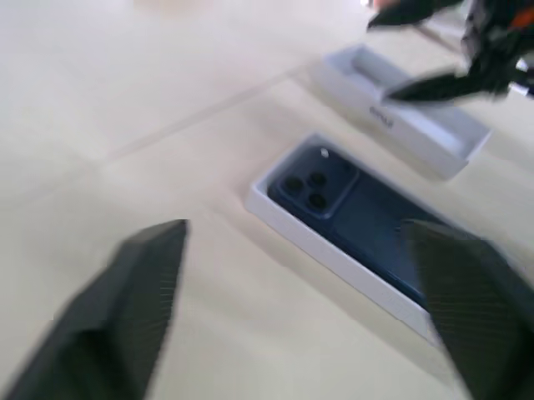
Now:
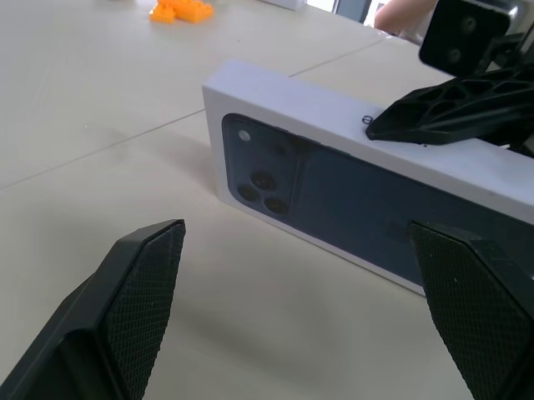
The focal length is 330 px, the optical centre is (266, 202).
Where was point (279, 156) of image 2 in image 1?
moved
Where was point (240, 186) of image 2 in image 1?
moved
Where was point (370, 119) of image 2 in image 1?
moved
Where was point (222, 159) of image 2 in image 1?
moved
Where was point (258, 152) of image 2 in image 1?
moved
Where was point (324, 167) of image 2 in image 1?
moved
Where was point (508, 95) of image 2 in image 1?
out of view
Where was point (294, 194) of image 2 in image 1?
moved
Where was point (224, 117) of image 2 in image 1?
moved
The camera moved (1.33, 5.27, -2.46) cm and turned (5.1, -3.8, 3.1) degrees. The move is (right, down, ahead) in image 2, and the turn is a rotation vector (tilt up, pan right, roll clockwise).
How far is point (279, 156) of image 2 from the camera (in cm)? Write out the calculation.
Match in image 1: it moved, so can't triangulate
Depth by eye ≈ 16.3 cm
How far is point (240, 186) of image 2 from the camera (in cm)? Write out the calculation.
Match in image 1: it moved, so can't triangulate
Depth by eye ≈ 19.8 cm
